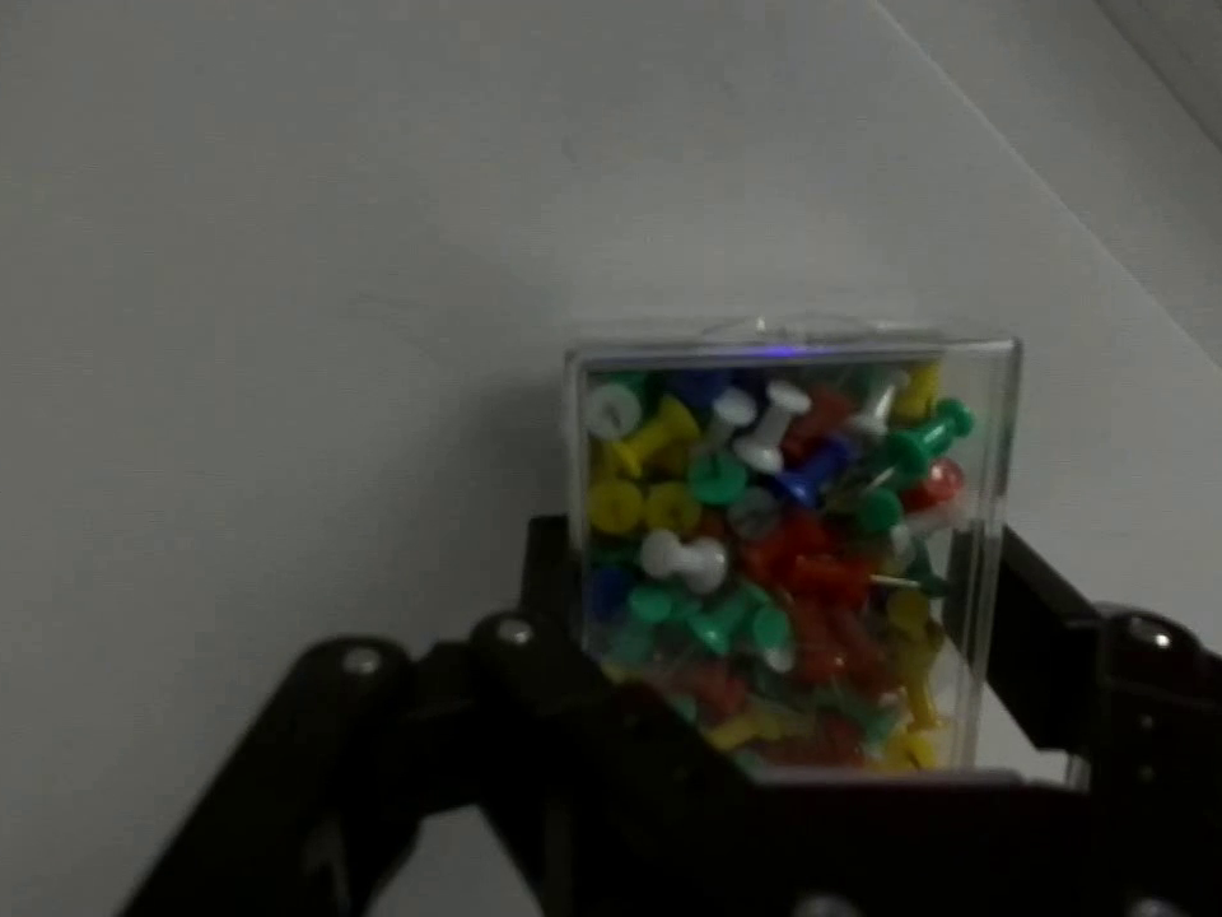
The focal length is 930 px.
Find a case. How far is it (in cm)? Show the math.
Position in the image: (793, 443)
Opposite edges: (572, 530), (997, 566)
Size in the image = sqrt((997 - 572)^2 + (566 - 530)^2) = 427 px
Real size ≈ 6.9 cm
Distance = focal length * real size / size in the image = 930 * 6.9 / 427 = 15.0 cm
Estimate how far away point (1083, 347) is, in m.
0.170
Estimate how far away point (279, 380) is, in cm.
16.4
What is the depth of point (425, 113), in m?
0.149
